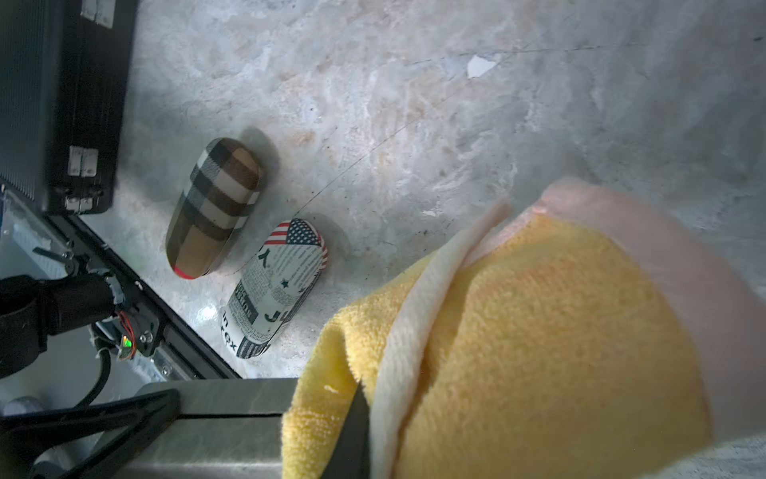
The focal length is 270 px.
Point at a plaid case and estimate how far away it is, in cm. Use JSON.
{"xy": [216, 202], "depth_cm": 26.4}
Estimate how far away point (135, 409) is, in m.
0.137
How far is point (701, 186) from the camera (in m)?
0.181
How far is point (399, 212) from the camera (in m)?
0.244
